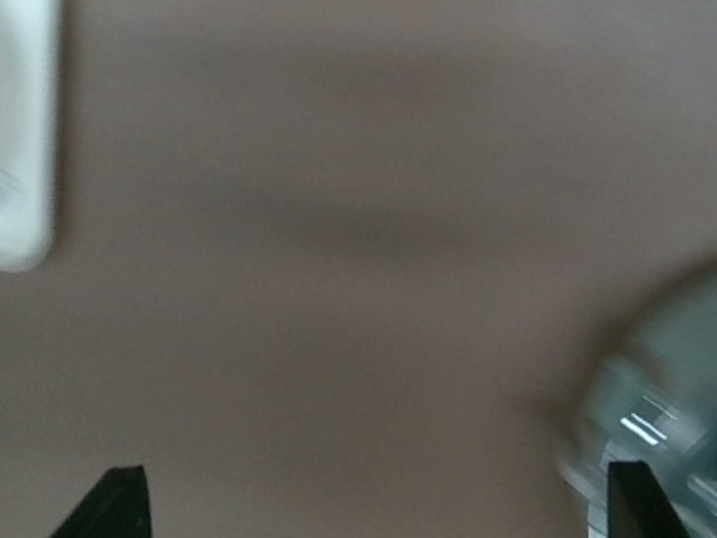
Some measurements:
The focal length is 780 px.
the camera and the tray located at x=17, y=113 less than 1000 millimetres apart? Yes.
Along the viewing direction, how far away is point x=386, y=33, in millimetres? 447 millimetres.
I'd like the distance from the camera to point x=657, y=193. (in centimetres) 43.2 centimetres.
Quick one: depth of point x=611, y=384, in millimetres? 429 millimetres.
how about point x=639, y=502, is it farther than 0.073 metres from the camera Yes.
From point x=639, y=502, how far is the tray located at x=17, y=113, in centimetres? 49.4 centimetres.
